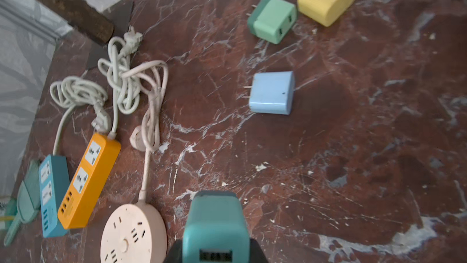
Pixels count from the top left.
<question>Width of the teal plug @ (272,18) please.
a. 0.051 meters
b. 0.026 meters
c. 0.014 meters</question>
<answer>a</answer>
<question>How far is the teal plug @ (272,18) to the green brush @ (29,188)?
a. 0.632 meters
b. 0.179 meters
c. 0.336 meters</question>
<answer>a</answer>
